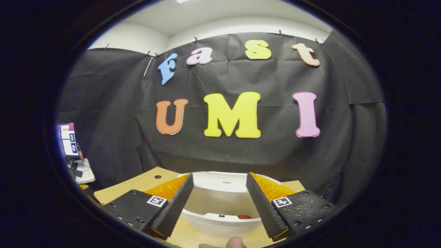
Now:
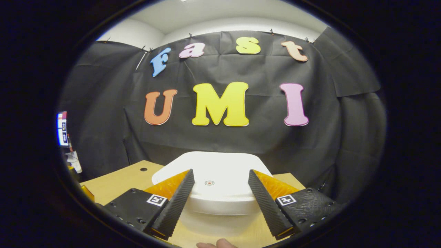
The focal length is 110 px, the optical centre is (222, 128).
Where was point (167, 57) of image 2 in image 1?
[174, 63]
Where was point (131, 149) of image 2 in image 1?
[145, 157]
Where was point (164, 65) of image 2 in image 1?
[172, 72]
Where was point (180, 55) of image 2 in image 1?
[187, 61]
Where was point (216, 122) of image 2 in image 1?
[228, 134]
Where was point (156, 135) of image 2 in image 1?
[169, 144]
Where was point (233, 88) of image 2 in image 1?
[244, 99]
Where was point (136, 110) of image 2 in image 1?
[148, 119]
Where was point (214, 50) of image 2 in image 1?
[223, 55]
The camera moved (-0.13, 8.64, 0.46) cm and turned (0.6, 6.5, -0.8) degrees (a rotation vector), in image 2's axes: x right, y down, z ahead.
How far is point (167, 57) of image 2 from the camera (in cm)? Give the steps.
Match in image 1: (174, 63)
Lens distortion: too large to triangulate
Depth ≈ 74.0 cm
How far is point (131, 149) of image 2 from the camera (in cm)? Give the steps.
Match in image 1: (145, 157)
Lens distortion: too large to triangulate
Depth ≈ 77.6 cm
